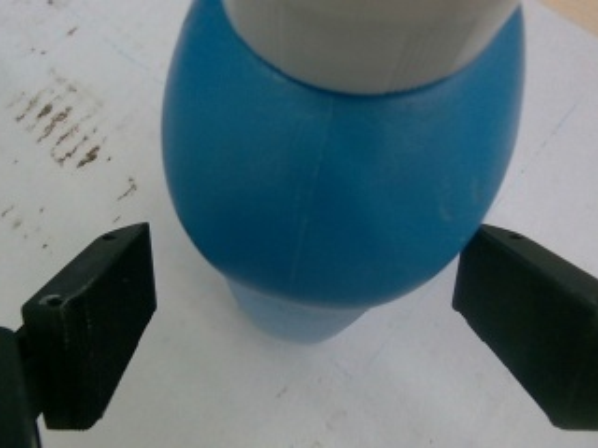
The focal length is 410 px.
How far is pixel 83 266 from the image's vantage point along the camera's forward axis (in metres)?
0.075

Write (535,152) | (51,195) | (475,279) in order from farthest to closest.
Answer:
(535,152) > (51,195) > (475,279)

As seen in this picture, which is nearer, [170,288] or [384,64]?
[384,64]

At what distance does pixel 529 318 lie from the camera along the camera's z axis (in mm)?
81

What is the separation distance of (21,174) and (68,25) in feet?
0.352

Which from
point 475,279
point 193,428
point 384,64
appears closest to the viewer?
point 384,64

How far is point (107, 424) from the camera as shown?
0.185 metres

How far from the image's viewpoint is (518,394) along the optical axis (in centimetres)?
19.9

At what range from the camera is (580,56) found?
25.8cm

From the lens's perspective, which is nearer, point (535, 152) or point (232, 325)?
point (232, 325)

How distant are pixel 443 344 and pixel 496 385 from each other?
29 millimetres

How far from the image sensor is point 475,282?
96 mm

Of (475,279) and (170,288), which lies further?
(170,288)

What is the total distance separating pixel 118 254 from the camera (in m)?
0.079

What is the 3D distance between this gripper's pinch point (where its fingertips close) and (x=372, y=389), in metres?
0.115

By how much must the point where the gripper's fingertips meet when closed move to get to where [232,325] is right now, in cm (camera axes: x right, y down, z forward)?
(-3.3, 4.3, 8.9)

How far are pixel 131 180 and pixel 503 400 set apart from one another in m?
0.220

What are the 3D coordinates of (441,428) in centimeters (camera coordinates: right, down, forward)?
(6.6, 9.5, 19.3)

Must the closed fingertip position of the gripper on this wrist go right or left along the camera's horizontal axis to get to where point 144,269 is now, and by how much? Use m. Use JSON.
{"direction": "left", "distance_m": 0.035}

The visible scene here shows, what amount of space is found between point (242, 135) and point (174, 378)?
178mm

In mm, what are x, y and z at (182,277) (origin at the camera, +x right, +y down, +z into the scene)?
(-61, 28, 208)

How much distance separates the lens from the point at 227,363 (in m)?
0.197

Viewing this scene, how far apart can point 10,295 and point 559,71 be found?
1.106ft

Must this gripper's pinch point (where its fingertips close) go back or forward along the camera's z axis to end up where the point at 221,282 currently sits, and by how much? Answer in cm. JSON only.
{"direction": "forward", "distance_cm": 9.5}

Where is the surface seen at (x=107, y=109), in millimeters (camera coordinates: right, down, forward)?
(-115, -69, 235)

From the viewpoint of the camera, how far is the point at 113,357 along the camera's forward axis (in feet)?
0.244

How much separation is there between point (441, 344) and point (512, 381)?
36mm
